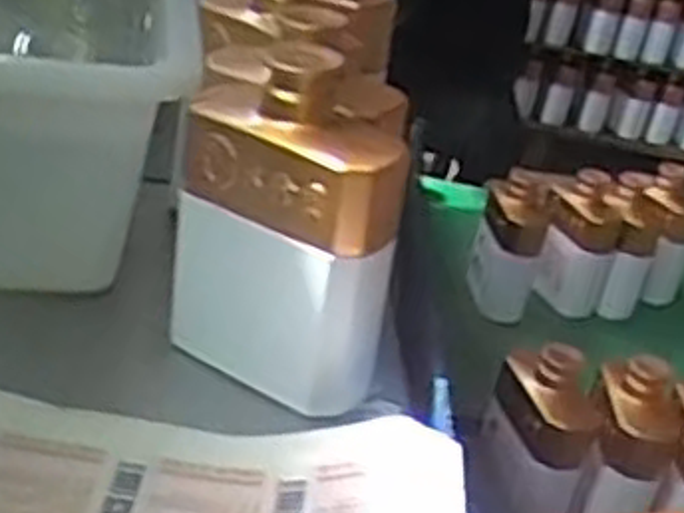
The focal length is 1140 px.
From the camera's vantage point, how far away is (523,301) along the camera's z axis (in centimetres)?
151.6

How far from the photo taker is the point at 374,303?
1.874ft

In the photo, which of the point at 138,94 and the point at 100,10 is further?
the point at 100,10

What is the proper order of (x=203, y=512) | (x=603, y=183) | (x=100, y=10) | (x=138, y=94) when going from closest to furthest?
1. (x=203, y=512)
2. (x=138, y=94)
3. (x=100, y=10)
4. (x=603, y=183)

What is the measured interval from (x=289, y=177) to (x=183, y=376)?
0.144 metres

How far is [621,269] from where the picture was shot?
146.6cm

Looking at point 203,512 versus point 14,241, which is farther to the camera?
point 14,241

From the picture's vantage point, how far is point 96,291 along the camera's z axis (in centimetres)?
65.6

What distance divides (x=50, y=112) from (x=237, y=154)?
0.374 feet

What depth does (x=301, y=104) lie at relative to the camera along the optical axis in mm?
521

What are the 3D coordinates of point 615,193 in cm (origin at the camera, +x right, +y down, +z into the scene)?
(34.2, -7.9, 145.9)

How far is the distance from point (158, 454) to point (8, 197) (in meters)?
0.187

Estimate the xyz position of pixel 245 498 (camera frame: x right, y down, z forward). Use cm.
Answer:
(-4.3, 10.8, 50.8)

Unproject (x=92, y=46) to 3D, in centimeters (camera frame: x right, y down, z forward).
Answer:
(-21.9, -18.4, 99.3)

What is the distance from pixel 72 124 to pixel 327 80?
0.478 ft

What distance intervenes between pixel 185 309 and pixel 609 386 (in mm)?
536

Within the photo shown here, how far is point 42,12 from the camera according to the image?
102.4 cm

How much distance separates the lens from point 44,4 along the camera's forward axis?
3.363ft

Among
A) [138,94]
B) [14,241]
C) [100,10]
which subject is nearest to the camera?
[138,94]

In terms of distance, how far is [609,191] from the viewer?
1.448 m

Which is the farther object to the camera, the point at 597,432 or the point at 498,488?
the point at 498,488

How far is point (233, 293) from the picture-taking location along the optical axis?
58.5cm

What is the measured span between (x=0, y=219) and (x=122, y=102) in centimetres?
12.2
